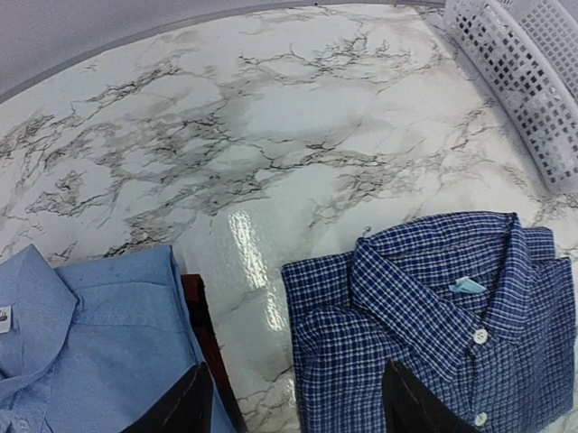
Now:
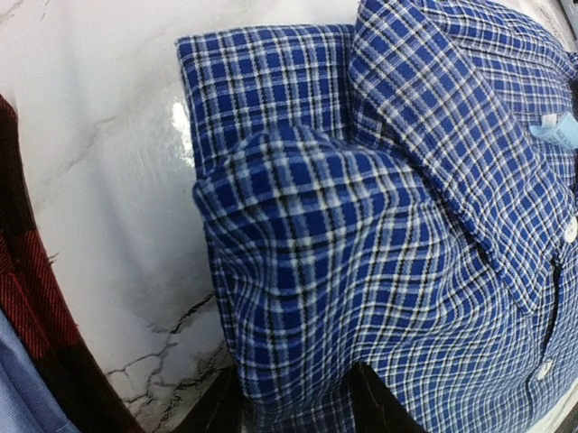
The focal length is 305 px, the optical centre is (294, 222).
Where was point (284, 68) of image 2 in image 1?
[324, 281]
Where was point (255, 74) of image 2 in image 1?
[313, 284]
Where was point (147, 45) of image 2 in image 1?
[265, 258]
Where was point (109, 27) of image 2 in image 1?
[246, 246]
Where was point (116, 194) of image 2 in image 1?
[254, 323]
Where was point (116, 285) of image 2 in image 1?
[250, 360]
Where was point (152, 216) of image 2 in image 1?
[269, 333]
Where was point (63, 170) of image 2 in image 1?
[229, 311]
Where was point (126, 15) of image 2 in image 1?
[254, 241]
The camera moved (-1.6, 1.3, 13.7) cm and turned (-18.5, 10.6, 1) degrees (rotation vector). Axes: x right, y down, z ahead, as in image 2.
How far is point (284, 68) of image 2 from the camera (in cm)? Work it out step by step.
Same point in image 1: (324, 281)
Lens distortion: too large to triangulate
Depth: about 7.5 cm
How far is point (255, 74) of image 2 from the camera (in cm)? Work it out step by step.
Same point in image 1: (313, 284)
Lens distortion: too large to triangulate
Depth: about 7.4 cm
